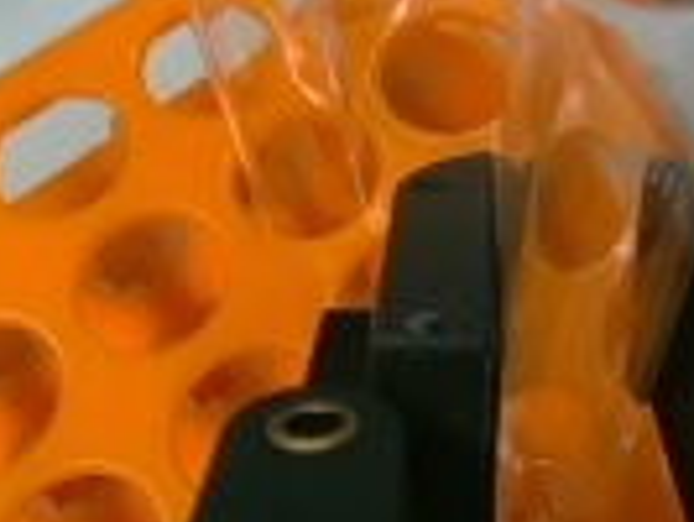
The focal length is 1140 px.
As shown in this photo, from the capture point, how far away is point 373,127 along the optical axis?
0.458 ft

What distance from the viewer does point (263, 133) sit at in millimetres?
127

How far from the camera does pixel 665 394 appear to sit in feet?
0.281

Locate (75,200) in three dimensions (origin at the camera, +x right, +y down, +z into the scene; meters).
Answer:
(-0.033, -0.008, 0.144)

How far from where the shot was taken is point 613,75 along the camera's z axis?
5.8 centimetres

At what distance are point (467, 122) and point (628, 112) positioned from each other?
83mm

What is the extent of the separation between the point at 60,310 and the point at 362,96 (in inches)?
1.73

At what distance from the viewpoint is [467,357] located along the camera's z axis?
0.069 m

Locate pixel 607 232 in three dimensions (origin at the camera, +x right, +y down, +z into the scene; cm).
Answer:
(1.6, -0.2, 6.8)

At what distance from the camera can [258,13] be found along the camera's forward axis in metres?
0.112

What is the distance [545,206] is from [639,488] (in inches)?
1.51

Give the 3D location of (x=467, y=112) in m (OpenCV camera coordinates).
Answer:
(0.016, -0.019, 0.143)

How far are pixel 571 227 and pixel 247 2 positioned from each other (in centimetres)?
5.4

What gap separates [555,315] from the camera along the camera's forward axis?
0.076m

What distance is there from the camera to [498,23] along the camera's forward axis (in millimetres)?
141

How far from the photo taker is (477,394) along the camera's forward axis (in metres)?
0.069
